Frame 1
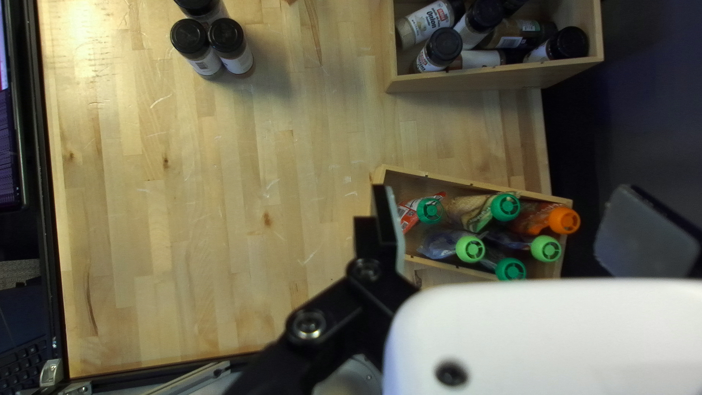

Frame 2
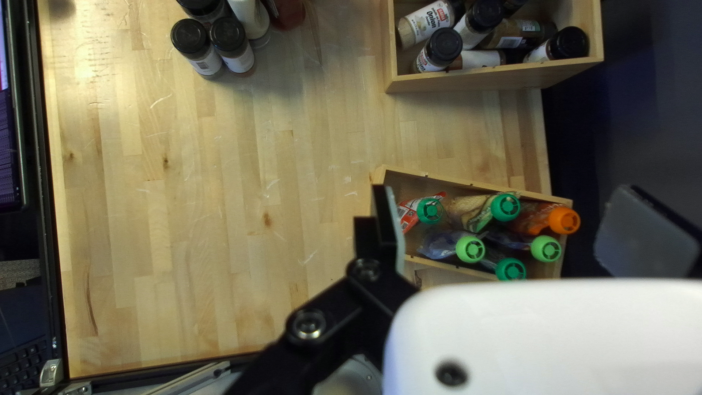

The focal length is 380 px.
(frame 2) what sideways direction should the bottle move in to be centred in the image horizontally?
right
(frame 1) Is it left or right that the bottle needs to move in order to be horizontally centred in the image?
right
